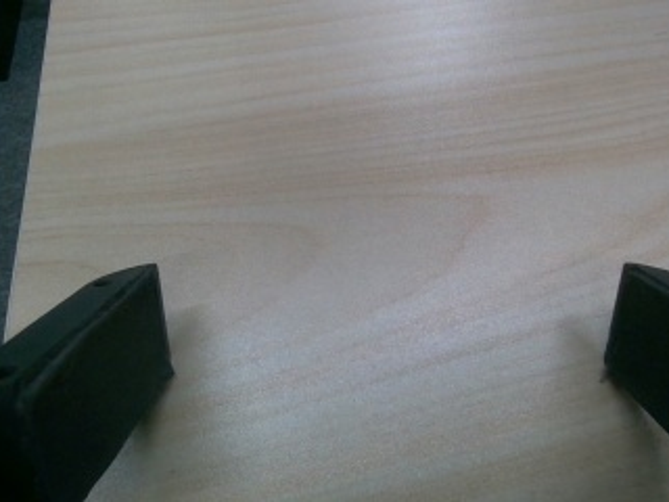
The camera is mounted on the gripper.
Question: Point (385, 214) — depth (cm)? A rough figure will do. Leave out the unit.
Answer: 11

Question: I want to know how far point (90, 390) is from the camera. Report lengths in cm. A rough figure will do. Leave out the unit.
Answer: 6

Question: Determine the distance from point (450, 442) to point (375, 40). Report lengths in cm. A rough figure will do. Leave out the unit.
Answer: 12

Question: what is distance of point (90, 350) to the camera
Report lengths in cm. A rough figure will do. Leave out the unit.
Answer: 6

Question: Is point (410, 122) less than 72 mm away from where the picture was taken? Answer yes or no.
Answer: No.

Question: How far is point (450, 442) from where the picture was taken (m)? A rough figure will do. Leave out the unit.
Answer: 0.09

